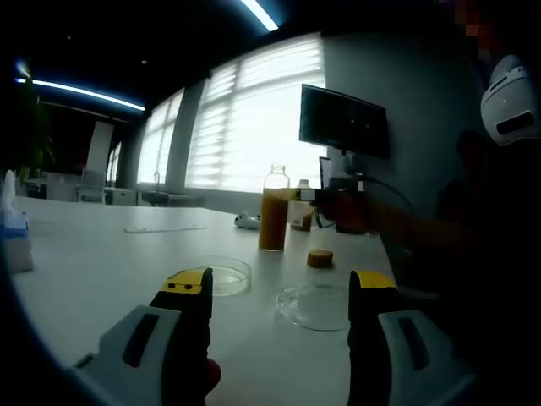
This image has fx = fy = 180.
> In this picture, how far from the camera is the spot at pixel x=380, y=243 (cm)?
54.6 cm
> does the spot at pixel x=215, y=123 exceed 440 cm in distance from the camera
nope
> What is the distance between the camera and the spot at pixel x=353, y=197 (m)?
0.345 m
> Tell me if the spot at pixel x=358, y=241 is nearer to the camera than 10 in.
nope
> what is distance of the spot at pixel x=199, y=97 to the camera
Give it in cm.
226.2 cm
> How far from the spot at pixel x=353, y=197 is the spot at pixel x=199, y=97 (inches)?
109.8 in
